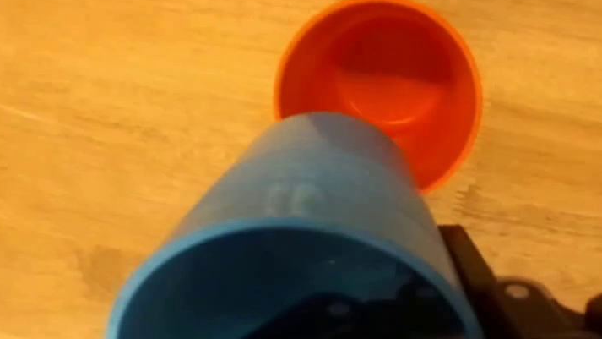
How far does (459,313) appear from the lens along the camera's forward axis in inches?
4.52

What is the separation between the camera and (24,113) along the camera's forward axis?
36.9 cm

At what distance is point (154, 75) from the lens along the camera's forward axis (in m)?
0.34

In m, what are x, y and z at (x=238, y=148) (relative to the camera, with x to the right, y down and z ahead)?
(-0.034, -0.011, 0.345)

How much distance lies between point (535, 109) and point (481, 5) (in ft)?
0.19

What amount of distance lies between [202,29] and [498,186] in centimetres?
17.5

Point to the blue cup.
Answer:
(311, 179)

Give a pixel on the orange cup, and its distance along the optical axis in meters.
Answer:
(392, 61), 0.303 meters

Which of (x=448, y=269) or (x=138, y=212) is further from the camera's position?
(x=138, y=212)

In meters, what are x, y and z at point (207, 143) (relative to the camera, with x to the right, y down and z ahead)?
(-0.052, -0.014, 0.348)

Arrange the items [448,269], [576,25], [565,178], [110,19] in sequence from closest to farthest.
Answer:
1. [448,269]
2. [576,25]
3. [565,178]
4. [110,19]

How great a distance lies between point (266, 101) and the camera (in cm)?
33.3

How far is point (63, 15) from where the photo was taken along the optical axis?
0.34 meters

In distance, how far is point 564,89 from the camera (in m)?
0.30

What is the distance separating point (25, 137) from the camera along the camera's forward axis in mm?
373

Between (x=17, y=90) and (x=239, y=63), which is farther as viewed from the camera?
(x=17, y=90)

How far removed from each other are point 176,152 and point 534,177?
0.20m

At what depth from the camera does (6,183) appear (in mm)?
386
